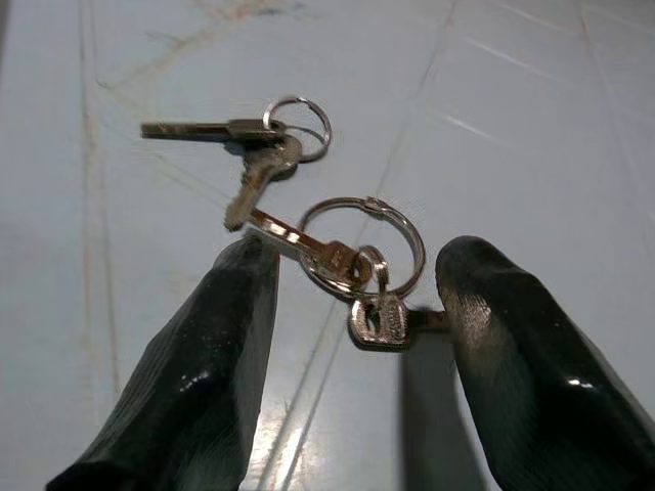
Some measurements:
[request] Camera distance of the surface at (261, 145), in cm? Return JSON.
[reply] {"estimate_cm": 14.5}
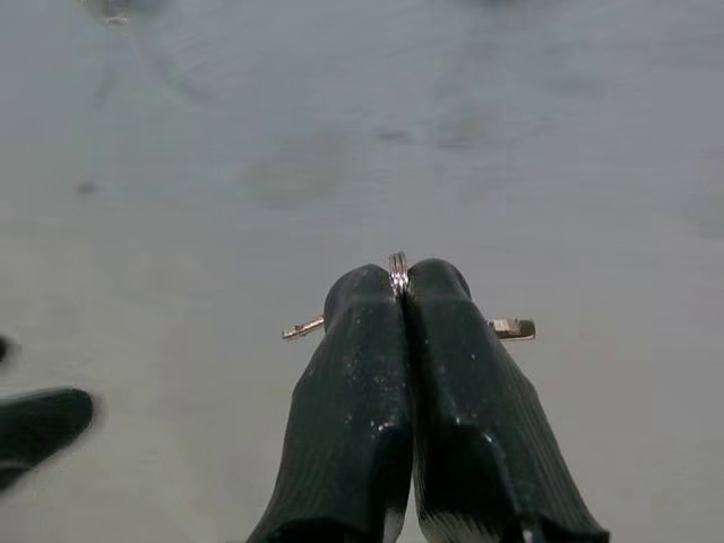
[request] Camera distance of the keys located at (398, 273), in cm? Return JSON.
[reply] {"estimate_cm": 9.7}
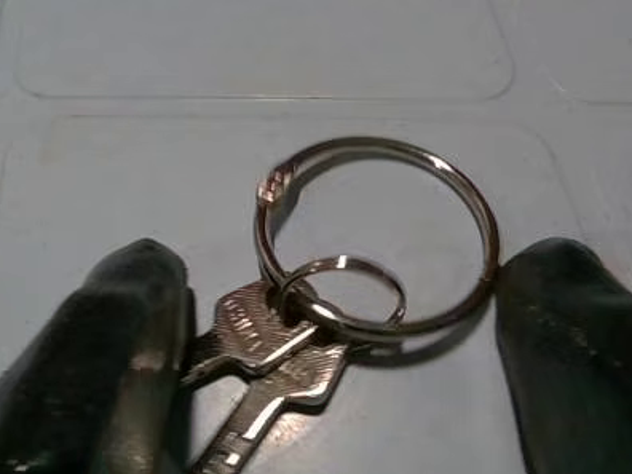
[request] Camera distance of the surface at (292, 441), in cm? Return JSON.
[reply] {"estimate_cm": 9.5}
